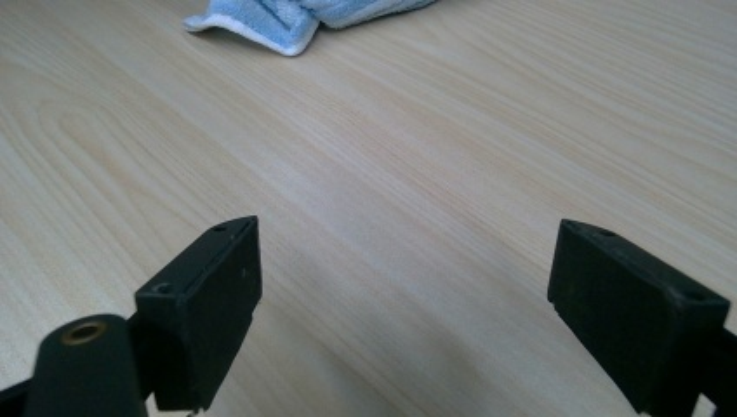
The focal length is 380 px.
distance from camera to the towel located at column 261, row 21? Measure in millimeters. 196 millimeters
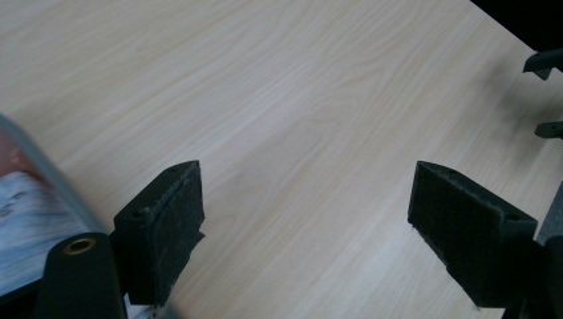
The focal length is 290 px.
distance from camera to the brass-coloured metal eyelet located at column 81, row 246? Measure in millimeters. 64 millimeters
